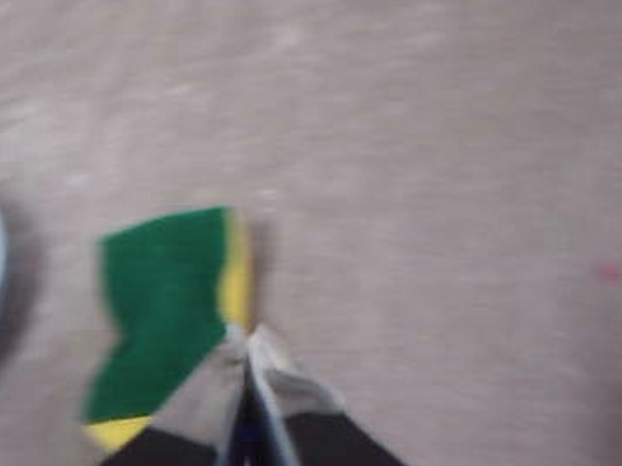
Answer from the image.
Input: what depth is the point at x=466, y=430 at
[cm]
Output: It's 29.7 cm away.
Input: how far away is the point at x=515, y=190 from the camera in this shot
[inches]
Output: Somewhere near 14.0 in.
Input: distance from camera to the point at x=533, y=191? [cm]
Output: About 35.3 cm from the camera.
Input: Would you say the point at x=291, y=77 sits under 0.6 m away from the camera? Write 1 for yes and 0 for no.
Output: 1
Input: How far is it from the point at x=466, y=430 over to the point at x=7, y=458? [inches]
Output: Straight line: 7.9 in.
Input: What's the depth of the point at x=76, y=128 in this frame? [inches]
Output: The point at x=76, y=128 sits about 19.2 in away.
